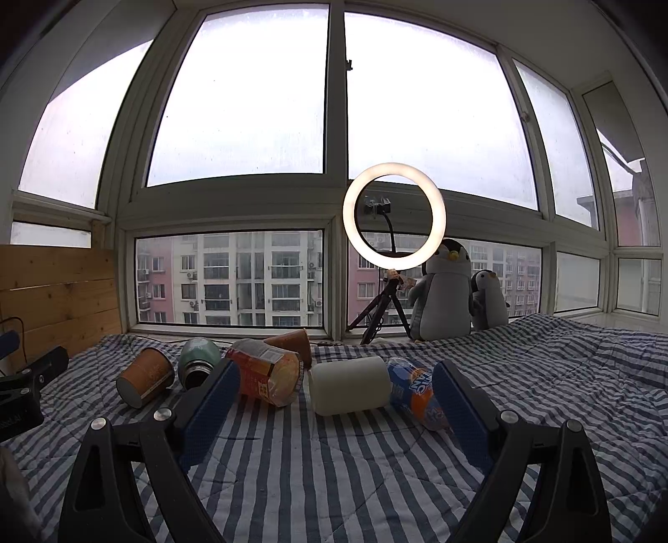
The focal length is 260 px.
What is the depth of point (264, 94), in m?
0.646
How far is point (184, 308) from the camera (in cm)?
72.3
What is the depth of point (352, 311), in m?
0.747
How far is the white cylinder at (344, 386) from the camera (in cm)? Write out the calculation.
Actual span ≈ 10.4 cm
Edges: (309, 391), (390, 380)
Span in the image = √((390 − 309)² + (391 − 380)²) = 82 px
Depth = focal length × actual span ÷ span in the image = 260 × 10.4 ÷ 82 = 33.0 cm
